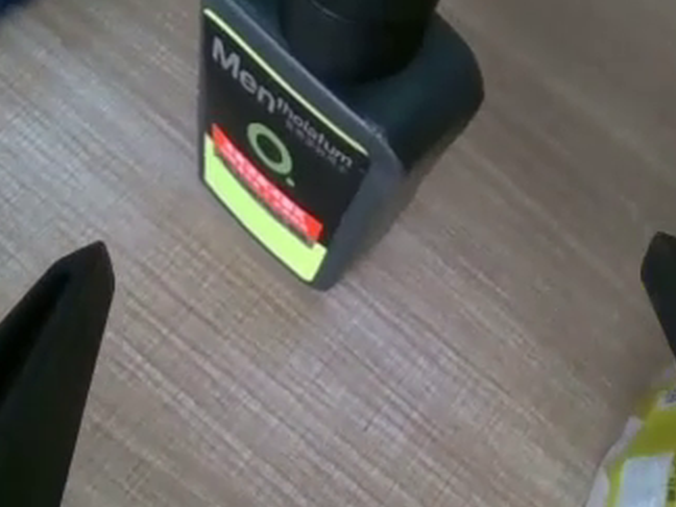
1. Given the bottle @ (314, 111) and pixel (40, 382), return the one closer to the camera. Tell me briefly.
Pixel (40, 382), I think.
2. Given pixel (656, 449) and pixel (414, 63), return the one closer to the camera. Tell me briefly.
Pixel (414, 63), I think.
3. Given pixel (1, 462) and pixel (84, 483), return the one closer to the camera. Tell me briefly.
Pixel (1, 462), I think.
